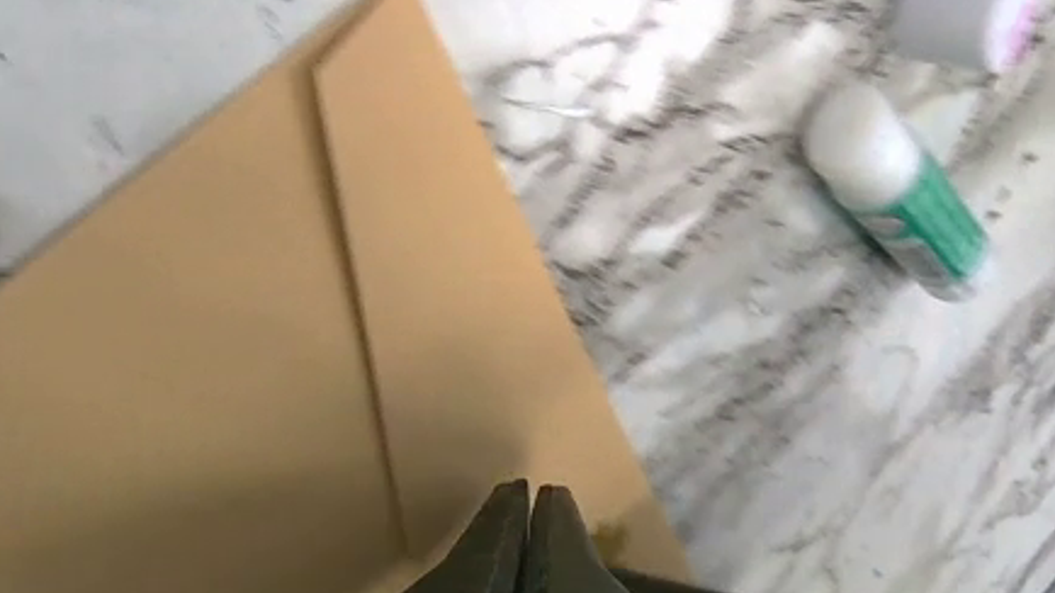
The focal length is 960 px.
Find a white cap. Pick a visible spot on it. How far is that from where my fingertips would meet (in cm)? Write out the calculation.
Where the fingertips would meet: at (533, 507), depth ~ 14.9 cm
White cap: at (966, 10), depth ~ 18.3 cm
Forward = object depth - fingertip depth = 18.3 - 14.9 = 3.4 cm
Right of the fingertips ~ 8.2 cm
Down from the fingertips ~ -9.1 cm
Distance = sqrt(forward**2 + right**2 + down**2) = sqrt(3.4**2 + 8.2**2 + (-9.1)**2) = 12.7 cm
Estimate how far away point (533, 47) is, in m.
0.13
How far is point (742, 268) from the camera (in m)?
0.19
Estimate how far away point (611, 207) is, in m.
0.16
